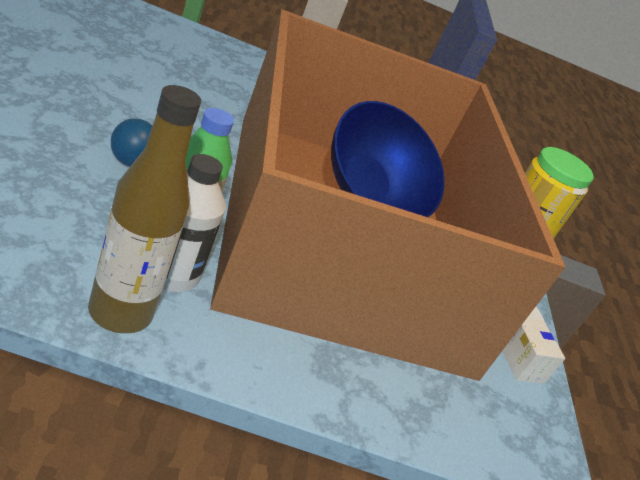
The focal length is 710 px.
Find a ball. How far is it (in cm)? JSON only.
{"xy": [130, 139], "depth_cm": 79.9}
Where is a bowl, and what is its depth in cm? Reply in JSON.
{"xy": [387, 158], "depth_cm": 89.5}
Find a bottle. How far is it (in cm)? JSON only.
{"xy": [146, 220], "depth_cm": 56.5}
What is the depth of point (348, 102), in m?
0.996
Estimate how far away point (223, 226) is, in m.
0.815
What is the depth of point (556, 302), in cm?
211.0
